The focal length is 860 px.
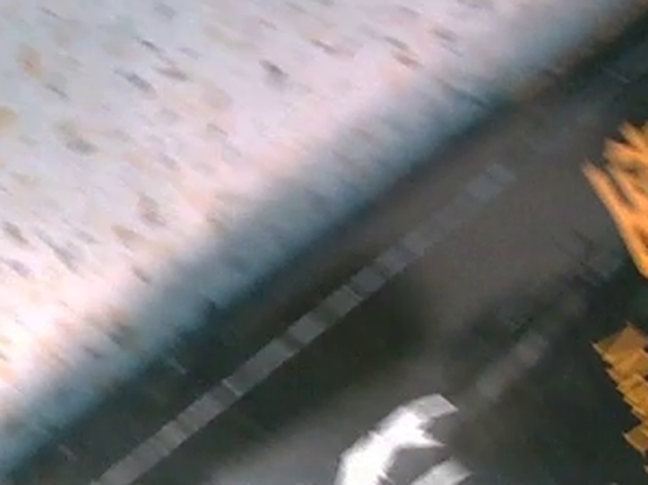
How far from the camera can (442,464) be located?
0.499 ft

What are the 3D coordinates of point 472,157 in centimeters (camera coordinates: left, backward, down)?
(-2.6, -14.6, -1.5)

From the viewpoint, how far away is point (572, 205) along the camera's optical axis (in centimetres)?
15.1

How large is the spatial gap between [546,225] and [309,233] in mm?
42

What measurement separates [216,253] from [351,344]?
27 millimetres

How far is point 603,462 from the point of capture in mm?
162

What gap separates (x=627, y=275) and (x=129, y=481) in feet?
0.309

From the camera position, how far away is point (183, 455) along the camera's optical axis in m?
0.140

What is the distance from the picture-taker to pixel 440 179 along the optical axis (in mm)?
146

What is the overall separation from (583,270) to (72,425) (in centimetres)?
9.1

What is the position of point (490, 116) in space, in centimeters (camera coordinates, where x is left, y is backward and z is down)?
(-3.0, -15.0, -2.3)

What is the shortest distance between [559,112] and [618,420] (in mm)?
60

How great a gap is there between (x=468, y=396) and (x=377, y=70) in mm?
59

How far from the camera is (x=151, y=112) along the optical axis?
13.5 cm

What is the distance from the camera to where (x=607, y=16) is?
15.5cm

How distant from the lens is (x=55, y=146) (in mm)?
131

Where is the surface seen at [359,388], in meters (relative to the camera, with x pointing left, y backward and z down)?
(-0.006, -0.145, 0.024)

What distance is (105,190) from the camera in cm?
13.4
